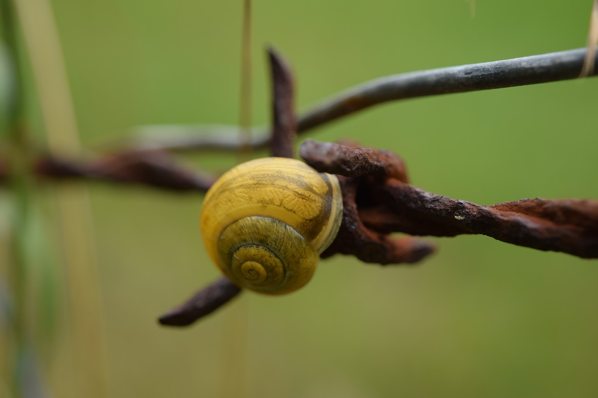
Question: Guess how far the yellow snail shell at (x=271, y=222) is from the lens. Report lengths in millimetres.
Answer: Approx. 80 millimetres.

Question: What's the distance to point (x=227, y=222) from the camera position (millimetres)?
Answer: Approx. 82 millimetres.

Question: I'm wondering how far point (x=555, y=1) is from the yellow snail shell at (x=271, y=222). Report lengths in millimetres.
Answer: Approx. 61 millimetres.

Question: Is point (x=555, y=1) out past 170 millimetres from the camera? Yes or no?
Answer: No.

Question: Is point (x=309, y=151) less than 100 millimetres out from the lens? Yes or no?
Answer: Yes.

Question: Determine the distance from point (x=466, y=84) to point (x=309, y=151). Report lengths in millimetres.
Answer: Approx. 21 millimetres.

